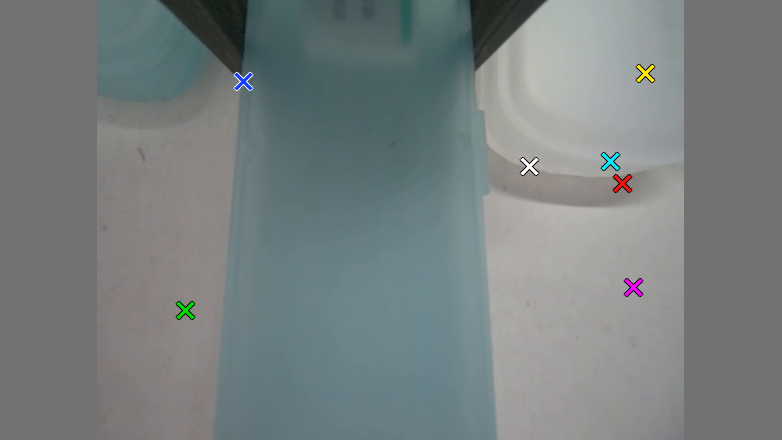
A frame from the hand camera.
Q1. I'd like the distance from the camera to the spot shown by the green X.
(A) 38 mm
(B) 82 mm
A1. (B)

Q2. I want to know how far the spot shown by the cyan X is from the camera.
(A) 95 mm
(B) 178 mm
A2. (A)

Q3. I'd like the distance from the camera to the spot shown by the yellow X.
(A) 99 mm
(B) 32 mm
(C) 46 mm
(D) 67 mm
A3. (A)

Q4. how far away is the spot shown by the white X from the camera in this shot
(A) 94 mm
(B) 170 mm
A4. (A)

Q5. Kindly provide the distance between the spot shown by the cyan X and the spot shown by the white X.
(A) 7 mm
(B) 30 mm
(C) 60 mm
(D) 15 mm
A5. (B)

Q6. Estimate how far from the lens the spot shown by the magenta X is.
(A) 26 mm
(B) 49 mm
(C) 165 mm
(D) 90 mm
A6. (D)

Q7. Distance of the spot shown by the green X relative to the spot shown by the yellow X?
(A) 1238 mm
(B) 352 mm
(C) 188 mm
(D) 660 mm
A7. (C)

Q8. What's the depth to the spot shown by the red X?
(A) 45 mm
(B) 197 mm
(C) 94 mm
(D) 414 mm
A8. (C)

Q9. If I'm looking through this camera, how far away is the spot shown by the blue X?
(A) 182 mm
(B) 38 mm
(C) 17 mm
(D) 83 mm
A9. (D)

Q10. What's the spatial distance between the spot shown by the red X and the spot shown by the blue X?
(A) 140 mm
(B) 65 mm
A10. (A)

